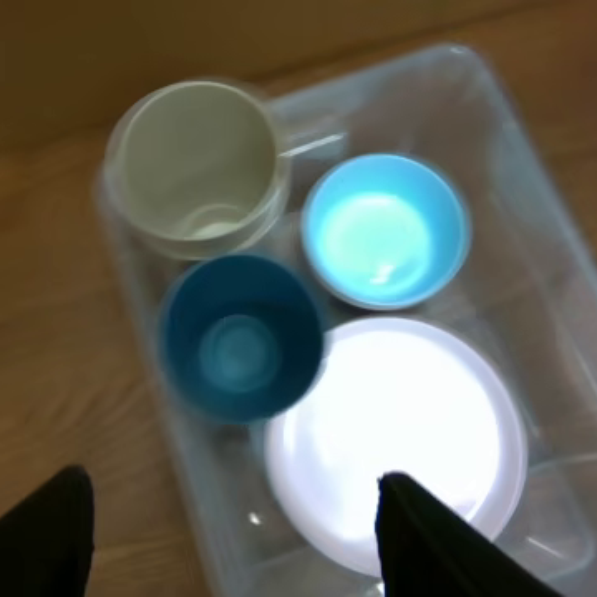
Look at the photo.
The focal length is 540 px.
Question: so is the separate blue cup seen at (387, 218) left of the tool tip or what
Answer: no

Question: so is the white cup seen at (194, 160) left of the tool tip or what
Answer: yes

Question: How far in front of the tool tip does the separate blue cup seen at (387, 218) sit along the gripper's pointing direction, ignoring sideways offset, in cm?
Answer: 36.0 centimetres

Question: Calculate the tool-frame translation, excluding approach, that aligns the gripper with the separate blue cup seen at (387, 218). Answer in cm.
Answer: 12.2 centimetres right and 6.3 centimetres down

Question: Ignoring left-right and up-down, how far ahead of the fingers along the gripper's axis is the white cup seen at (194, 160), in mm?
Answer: 285 millimetres

